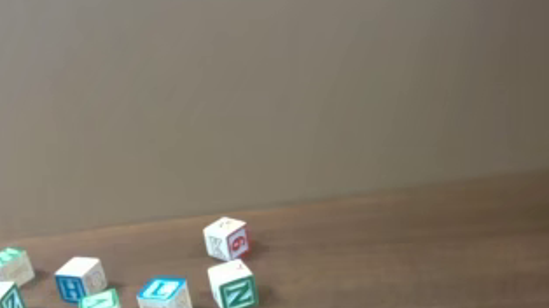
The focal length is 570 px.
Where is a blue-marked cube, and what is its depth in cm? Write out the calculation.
Location: (81, 277)
Edge pixels: (59, 288), (102, 266)
Size in the image = √((102 − 59)² + (288 − 266)²) = 48 px
Physical size ≈ 4.2 cm
Distance = focal length × physical size ÷ size in the image = 570 × 4.2 ÷ 48 = 49.9 cm
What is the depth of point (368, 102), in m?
0.591
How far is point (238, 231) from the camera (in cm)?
52.8
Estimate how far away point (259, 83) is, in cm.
58.2
